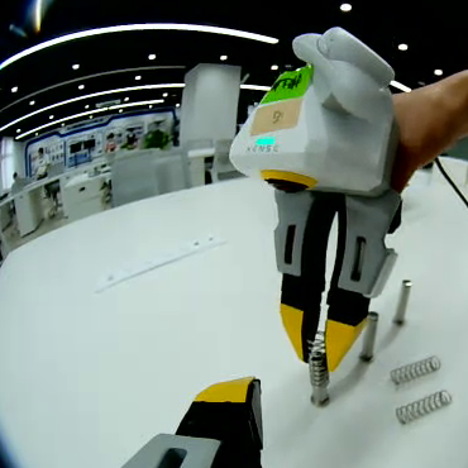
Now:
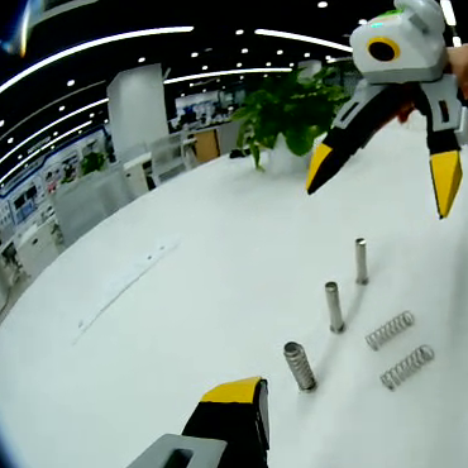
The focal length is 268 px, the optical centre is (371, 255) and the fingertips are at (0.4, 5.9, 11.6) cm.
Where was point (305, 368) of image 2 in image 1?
[324, 382]
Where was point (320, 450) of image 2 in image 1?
[325, 466]
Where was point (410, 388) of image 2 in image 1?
[422, 427]
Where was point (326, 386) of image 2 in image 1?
[342, 406]
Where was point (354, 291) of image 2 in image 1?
[389, 327]
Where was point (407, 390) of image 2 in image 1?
[419, 428]
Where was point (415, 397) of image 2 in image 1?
[426, 437]
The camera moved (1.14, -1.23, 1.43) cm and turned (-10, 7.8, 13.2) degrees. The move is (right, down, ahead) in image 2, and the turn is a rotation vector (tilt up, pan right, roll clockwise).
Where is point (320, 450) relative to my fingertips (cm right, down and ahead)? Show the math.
Same point in image 1: (325, 466)
Lens distortion: too large to triangulate
Depth ≈ 16.1 cm
Right of the camera ≈ -3.9 cm
Down from the camera ≈ 14.8 cm
Offset = (right, down, depth) - fingertips = (-3.9, 14.8, 16.1) - (0.4, 5.9, 11.6) = (-4.3, 8.9, 4.5) cm
Is that point where the fingertips would close? no
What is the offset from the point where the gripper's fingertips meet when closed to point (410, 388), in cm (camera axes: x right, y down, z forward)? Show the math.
Same point in image 1: (422, 427)
Lens distortion: too large to triangulate
Depth ≈ 20.8 cm
Right of the camera ≈ 3.3 cm
Down from the camera ≈ 11.4 cm
Offset = (right, down, depth) - fingertips = (3.3, 11.4, 20.8) - (0.4, 5.9, 11.6) = (2.9, 5.5, 9.2) cm
Is that point where the fingertips would close? no
